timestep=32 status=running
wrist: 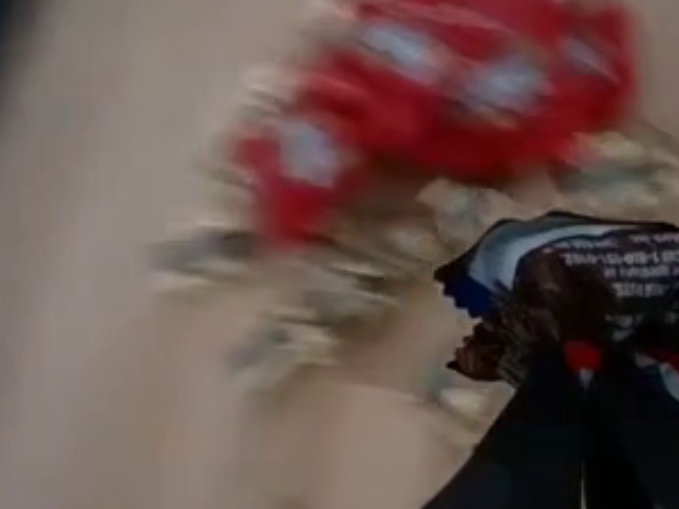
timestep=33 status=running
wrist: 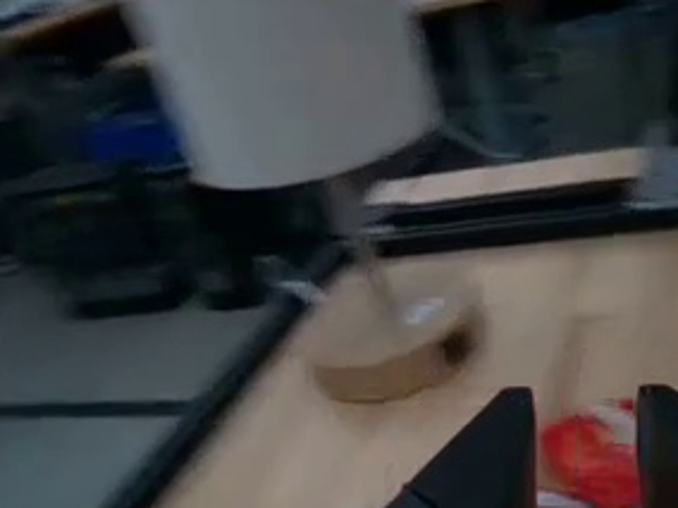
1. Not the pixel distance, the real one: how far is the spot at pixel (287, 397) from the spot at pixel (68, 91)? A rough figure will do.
329 centimeters
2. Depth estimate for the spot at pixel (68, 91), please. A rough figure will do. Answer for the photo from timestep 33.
360 centimeters
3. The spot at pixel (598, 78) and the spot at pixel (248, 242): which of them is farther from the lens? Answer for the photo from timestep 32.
The spot at pixel (248, 242)
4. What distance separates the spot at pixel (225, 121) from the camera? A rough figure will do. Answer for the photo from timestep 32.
38 centimeters
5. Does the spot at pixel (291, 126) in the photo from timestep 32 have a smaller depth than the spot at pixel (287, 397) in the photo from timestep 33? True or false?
True
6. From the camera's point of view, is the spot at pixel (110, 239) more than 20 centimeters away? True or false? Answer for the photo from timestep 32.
True
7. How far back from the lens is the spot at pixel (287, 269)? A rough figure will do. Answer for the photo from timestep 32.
34 centimeters
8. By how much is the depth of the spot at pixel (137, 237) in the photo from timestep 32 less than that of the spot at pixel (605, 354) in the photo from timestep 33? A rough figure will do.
12 centimeters
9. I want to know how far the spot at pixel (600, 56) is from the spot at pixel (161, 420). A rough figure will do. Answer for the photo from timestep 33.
269 centimeters
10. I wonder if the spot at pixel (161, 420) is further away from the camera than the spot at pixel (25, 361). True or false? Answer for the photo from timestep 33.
False
